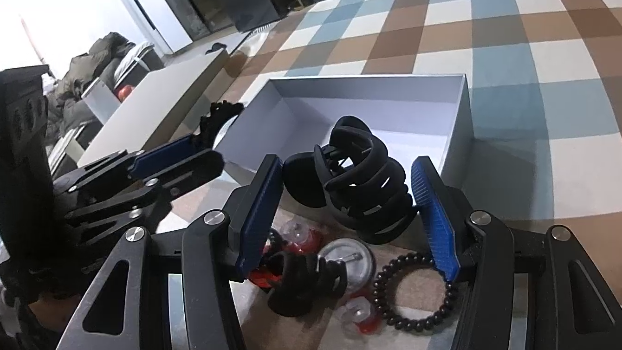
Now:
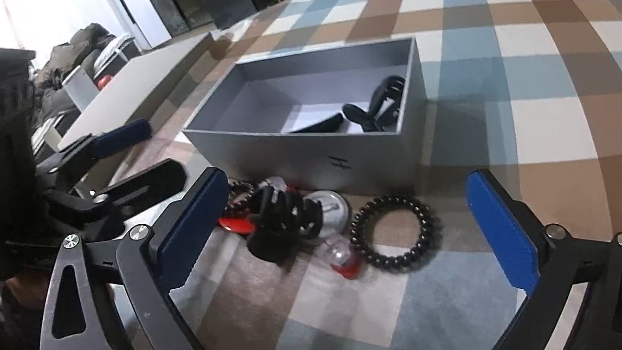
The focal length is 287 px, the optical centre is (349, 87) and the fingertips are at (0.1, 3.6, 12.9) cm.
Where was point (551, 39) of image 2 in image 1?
[590, 59]
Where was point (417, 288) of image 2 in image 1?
out of view
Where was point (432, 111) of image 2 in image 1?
[477, 151]
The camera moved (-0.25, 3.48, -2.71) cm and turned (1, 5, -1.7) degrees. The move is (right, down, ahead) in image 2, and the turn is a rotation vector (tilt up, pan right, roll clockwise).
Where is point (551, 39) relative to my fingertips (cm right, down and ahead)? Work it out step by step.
In image 1: (590, 59)
Lens distortion: too large to triangulate
Depth by eye ≈ 24.9 cm
Right of the camera ≈ 21.8 cm
Down from the camera ≈ -5.1 cm
Offset = (right, down, depth) − fingertips = (21.8, -5.1, 24.9) − (0.1, 3.6, 12.9) = (21.7, -8.7, 12.0) cm
Between the fingers? no
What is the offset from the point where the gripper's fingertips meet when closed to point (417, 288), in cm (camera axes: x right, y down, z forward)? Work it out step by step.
In image 1: out of view, so can't triangulate
Depth by eye ≈ 12.9 cm
Right of the camera ≈ 3.9 cm
Down from the camera ≈ 11.4 cm
Offset = (right, down, depth) − fingertips = (3.9, 11.4, 12.9) − (0.1, 3.6, 12.9) = (3.8, 7.8, 0.0) cm
Between the fingers? no
